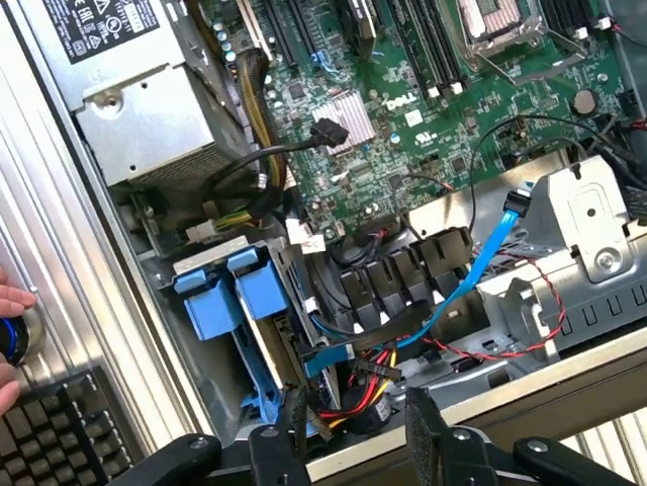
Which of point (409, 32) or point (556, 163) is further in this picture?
point (556, 163)

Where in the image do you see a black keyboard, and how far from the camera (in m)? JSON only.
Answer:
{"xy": [56, 430], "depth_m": 0.361}

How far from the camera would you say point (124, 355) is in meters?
0.393

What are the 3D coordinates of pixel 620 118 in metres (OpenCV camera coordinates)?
(0.270, -0.117, 0.357)

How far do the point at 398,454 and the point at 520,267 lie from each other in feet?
0.513

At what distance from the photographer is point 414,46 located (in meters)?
0.336

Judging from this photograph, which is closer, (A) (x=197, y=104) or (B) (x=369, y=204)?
(A) (x=197, y=104)

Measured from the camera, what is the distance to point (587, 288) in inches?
11.25

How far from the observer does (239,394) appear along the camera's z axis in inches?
10.79

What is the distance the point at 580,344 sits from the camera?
0.948ft

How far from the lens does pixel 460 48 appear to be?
1.145 ft

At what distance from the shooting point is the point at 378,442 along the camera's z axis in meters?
0.222

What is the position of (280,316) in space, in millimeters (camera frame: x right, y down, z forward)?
(-25, 40, 233)

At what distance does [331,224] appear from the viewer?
0.363 meters

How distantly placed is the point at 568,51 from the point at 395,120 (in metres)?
0.166

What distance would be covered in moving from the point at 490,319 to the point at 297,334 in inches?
5.82

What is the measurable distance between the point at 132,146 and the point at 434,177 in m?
0.252

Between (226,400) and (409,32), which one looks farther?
(409,32)
